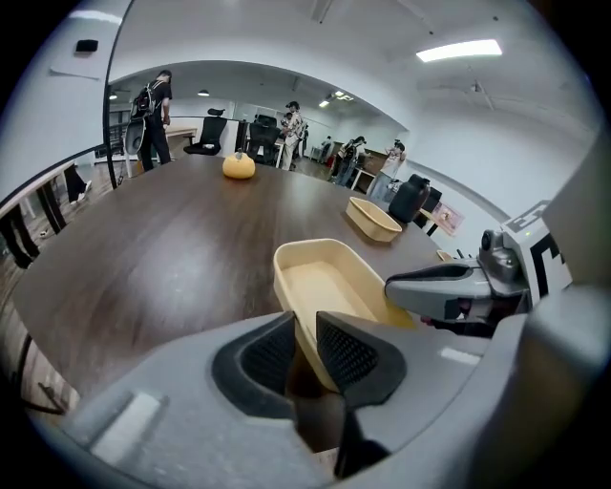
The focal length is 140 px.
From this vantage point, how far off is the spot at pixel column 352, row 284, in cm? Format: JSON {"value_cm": 16.6}
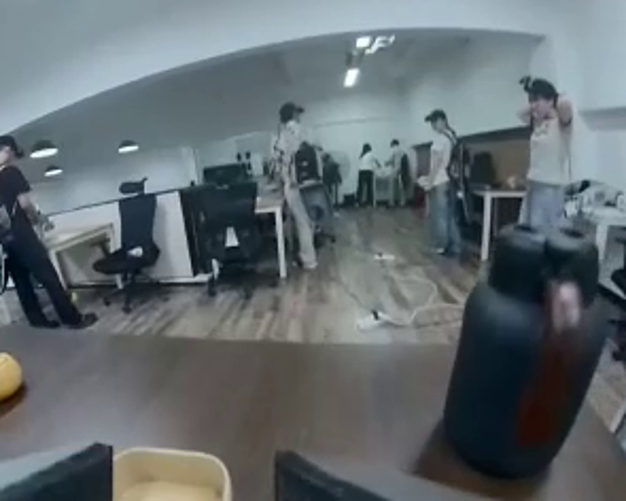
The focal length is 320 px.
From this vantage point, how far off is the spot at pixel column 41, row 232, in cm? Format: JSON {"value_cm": 187.6}
